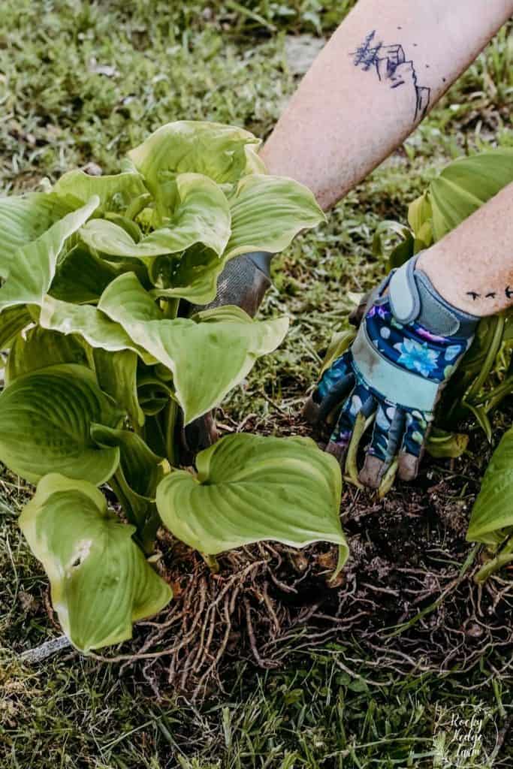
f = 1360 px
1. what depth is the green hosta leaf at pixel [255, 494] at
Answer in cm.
107.7 cm
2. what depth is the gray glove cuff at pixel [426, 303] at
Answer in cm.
121.9 cm
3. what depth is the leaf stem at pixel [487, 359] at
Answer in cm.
124.2 cm
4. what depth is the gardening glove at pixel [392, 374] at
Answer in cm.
124.5 cm
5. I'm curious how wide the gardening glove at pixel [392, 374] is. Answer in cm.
9.6 cm
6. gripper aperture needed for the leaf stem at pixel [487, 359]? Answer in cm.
0.9 cm
